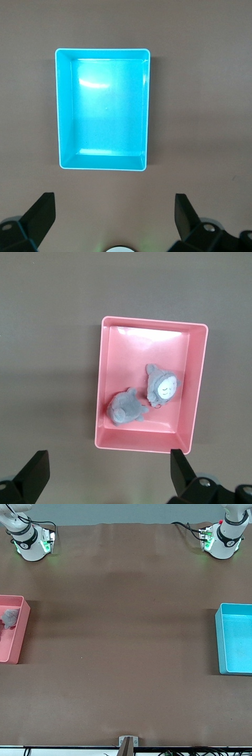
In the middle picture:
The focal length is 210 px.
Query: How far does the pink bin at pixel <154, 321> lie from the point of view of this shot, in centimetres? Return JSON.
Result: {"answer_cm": 46.0}
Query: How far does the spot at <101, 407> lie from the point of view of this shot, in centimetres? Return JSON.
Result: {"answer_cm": 55.2}
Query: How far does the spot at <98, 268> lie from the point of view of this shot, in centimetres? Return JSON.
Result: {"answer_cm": 52.7}
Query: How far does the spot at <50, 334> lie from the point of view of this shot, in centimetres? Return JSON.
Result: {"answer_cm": 55.8}
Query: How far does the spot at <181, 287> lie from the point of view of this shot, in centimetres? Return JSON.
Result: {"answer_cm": 53.6}
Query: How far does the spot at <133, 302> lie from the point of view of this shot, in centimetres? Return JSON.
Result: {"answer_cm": 54.3}
